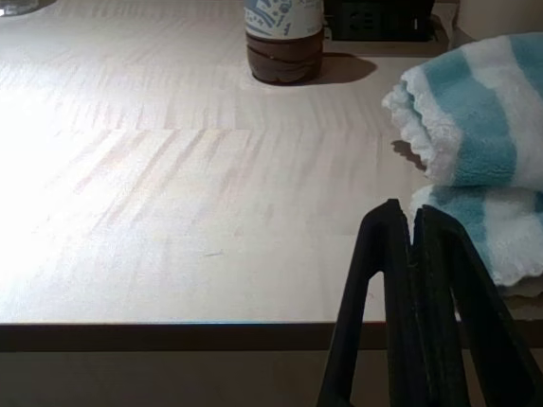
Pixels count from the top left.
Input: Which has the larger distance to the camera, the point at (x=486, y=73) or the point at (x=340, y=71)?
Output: The point at (x=340, y=71)
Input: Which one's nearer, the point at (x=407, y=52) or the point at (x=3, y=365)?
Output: The point at (x=3, y=365)
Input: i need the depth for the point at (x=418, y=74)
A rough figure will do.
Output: 398 mm
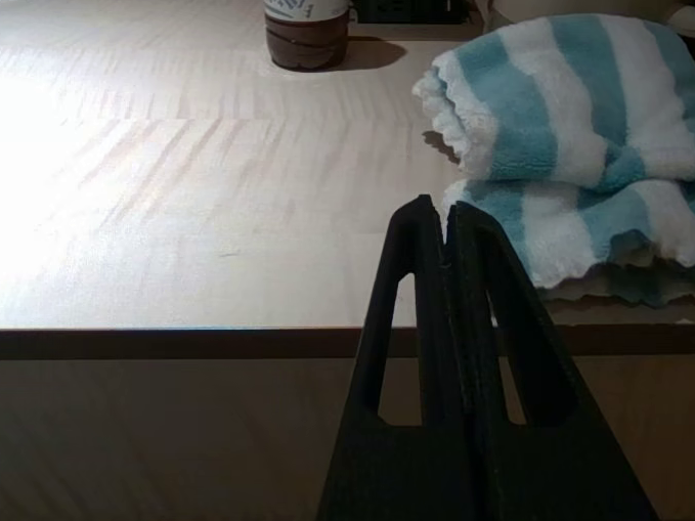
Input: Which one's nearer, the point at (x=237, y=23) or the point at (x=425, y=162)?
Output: The point at (x=425, y=162)
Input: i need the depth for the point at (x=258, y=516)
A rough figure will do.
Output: 387 mm
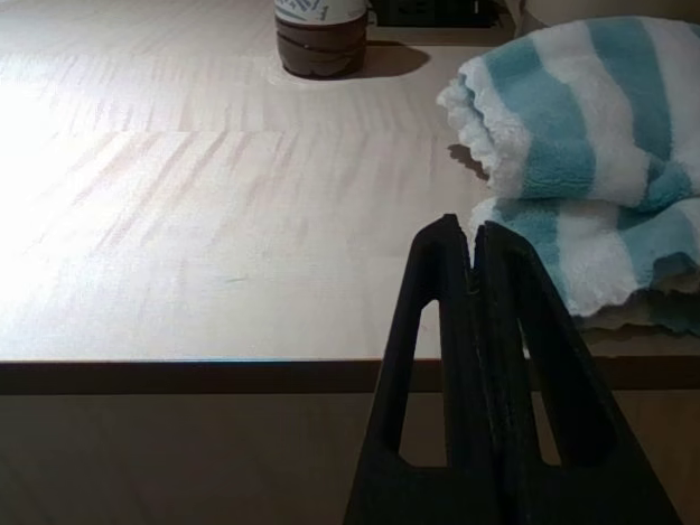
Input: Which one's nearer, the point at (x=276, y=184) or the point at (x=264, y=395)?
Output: The point at (x=264, y=395)
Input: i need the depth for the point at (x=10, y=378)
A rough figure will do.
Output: 304 mm
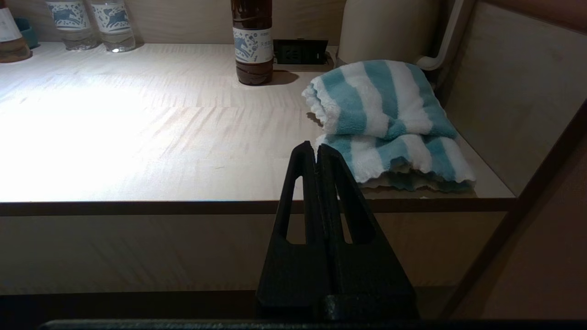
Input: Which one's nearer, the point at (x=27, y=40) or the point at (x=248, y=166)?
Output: The point at (x=248, y=166)
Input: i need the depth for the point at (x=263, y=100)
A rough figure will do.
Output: 468 mm
